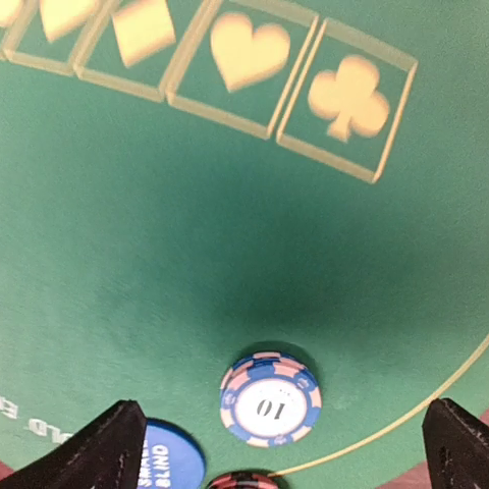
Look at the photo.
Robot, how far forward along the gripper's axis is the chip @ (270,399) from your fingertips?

2.8 cm

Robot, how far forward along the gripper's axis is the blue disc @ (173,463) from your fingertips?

1.7 cm

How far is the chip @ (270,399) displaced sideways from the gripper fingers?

left: 0.5 cm

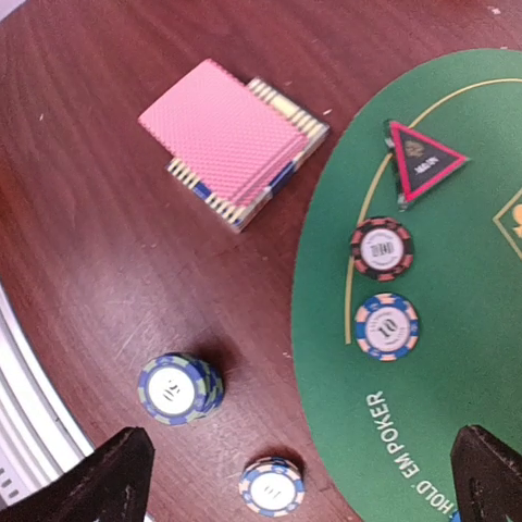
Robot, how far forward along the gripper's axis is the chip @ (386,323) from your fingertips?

12.7 cm

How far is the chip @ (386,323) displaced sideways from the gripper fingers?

right: 5.4 cm

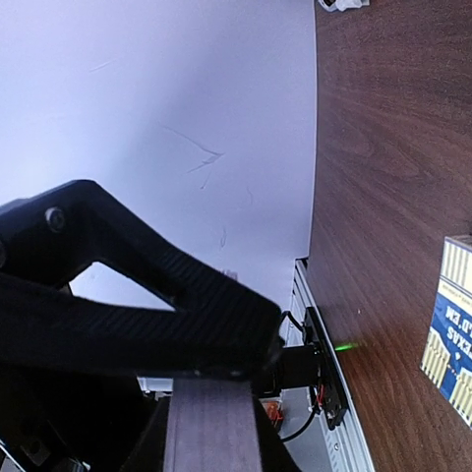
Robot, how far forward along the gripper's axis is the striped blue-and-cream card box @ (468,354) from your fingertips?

3.2 cm

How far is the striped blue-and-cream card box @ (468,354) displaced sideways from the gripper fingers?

right: 13.9 cm

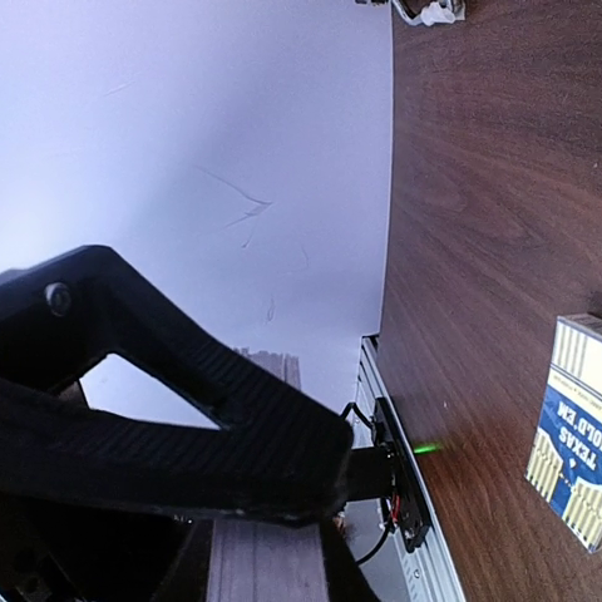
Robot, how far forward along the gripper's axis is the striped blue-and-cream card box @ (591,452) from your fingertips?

3.4 cm

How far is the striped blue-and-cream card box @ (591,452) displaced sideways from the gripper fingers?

right: 14.1 cm

